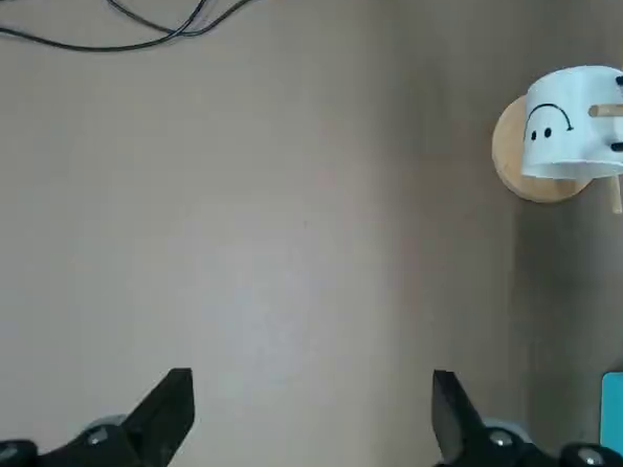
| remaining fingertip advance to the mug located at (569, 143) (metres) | 0.22 |
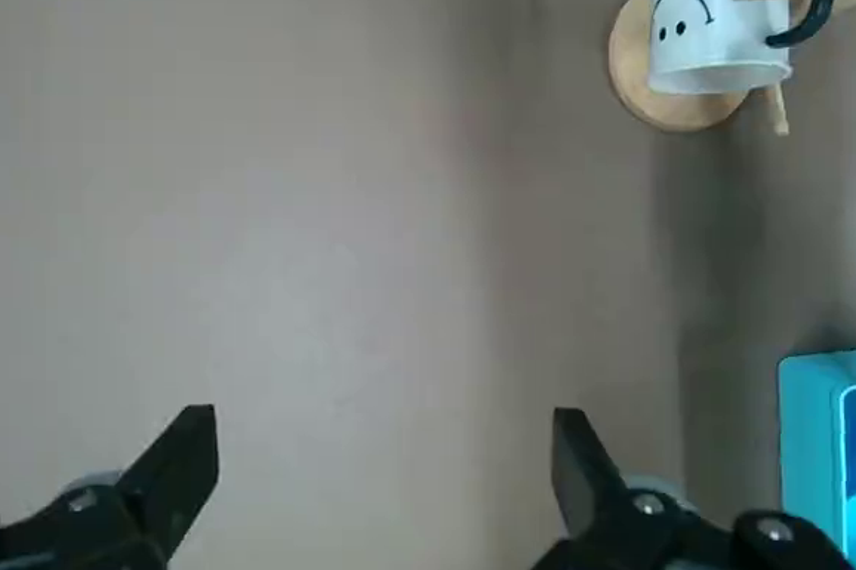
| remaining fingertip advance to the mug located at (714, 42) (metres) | 0.24 |
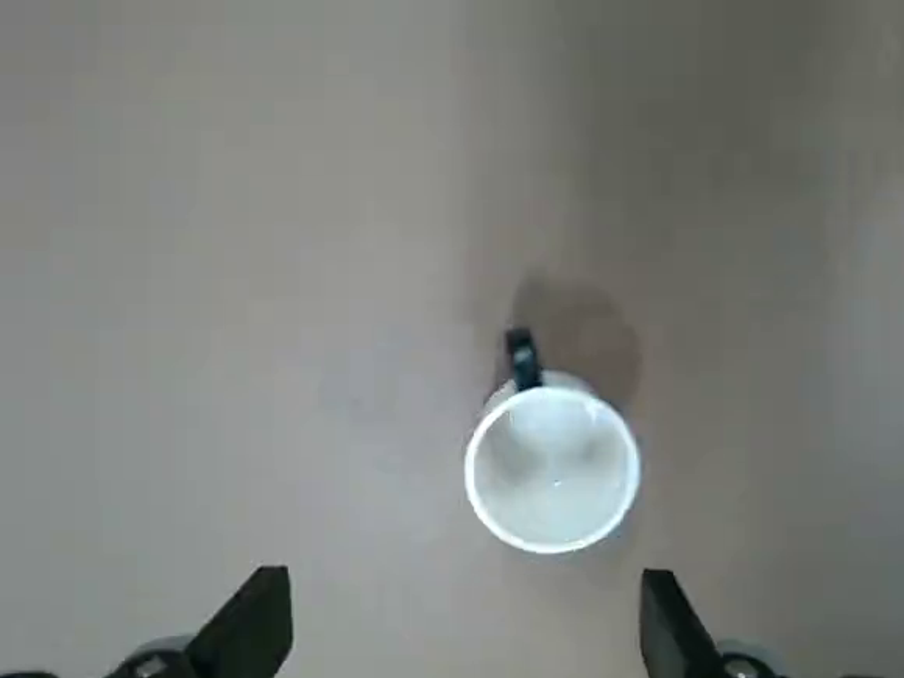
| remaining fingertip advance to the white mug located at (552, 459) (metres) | 0.26 |
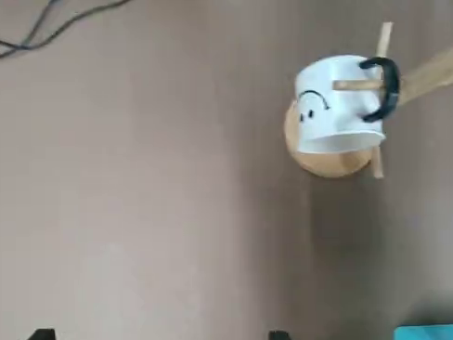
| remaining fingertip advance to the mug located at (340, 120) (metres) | 0.24 |
